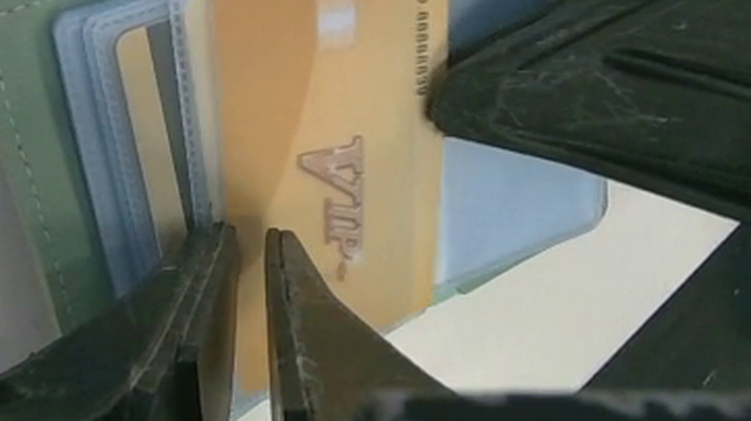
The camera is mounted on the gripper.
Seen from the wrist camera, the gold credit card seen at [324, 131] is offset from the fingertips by 1.5 cm to the right.
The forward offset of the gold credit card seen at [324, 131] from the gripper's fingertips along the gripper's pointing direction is 2.1 cm.
